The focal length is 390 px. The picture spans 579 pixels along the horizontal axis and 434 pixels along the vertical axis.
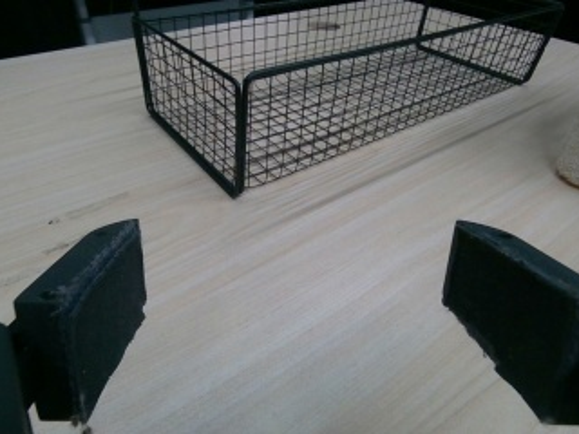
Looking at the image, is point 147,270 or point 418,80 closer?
point 147,270

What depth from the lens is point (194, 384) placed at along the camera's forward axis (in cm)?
16.4

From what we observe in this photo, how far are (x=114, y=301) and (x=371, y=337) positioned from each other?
0.459 ft

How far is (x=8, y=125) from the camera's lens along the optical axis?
0.314m

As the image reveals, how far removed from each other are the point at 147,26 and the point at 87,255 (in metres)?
0.273

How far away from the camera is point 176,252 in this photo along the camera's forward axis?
220 millimetres

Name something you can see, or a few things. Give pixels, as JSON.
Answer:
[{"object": "wire basket", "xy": [239, 127]}]

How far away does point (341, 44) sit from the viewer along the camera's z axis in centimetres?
51.4

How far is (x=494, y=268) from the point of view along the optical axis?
0.281 ft

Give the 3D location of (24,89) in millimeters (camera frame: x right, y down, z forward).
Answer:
(-264, -127, 367)

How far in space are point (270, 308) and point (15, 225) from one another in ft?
0.545

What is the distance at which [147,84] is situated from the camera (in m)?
0.334

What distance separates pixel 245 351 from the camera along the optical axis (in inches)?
7.01

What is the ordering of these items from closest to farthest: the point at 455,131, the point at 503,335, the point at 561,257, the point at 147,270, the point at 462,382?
the point at 503,335, the point at 462,382, the point at 147,270, the point at 561,257, the point at 455,131

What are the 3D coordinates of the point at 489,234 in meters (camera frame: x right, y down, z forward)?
(0.044, 0.004, 0.091)

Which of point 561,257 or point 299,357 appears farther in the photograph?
point 561,257

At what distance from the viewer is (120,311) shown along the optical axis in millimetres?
82

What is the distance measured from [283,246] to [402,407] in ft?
0.337
